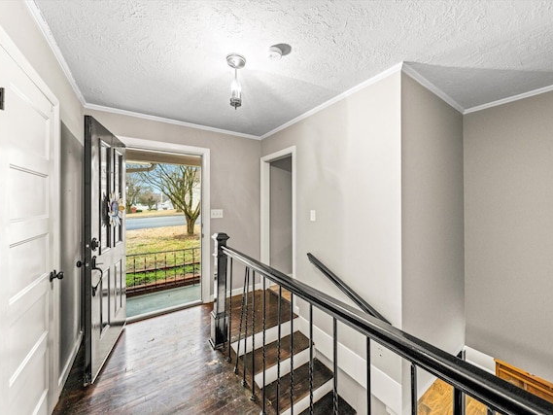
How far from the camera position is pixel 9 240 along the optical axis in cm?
107

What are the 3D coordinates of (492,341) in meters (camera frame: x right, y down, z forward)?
(2.17, 1.35, 2.32)

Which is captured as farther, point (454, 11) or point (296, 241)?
point (296, 241)

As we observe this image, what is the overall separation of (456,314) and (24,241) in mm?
3432

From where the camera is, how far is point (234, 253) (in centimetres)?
182

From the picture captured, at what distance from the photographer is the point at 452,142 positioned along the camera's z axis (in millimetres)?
2331

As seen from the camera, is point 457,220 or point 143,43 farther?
point 457,220

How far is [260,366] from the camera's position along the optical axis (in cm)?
212

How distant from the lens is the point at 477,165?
2402 millimetres

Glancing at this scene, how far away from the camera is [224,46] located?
5.13 feet

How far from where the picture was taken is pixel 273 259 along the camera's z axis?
380 centimetres

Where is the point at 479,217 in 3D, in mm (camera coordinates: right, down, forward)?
(2106, 100, 2396)

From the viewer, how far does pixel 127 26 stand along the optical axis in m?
1.42

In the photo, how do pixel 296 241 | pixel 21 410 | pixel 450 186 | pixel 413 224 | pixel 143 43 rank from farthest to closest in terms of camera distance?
pixel 296 241
pixel 450 186
pixel 413 224
pixel 143 43
pixel 21 410

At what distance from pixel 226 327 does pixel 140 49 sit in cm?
232

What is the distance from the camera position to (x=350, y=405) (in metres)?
2.21

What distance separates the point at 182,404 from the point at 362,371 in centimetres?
146

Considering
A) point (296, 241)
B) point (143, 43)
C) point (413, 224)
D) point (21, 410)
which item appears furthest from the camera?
point (296, 241)

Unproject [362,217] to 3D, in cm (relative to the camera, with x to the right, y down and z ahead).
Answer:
(77, 9, 207)

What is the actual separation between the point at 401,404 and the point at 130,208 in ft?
16.3

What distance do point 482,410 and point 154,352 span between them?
298 cm

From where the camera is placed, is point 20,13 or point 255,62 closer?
point 20,13

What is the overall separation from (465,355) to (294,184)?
264 centimetres
